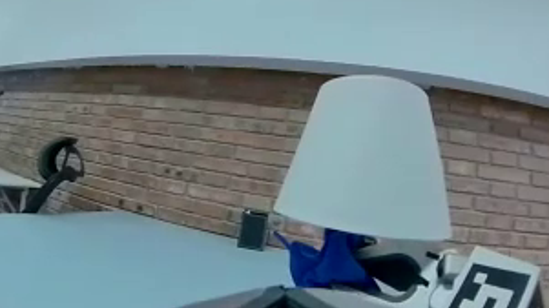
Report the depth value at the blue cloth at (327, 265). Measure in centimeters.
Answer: I'd say 27.0 cm.
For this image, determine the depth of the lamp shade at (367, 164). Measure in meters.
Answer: That's 0.268 m.
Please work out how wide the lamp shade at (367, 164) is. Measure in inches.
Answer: Around 6.4 in across.
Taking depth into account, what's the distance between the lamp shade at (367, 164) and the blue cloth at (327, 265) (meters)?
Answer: My estimate is 0.111 m.
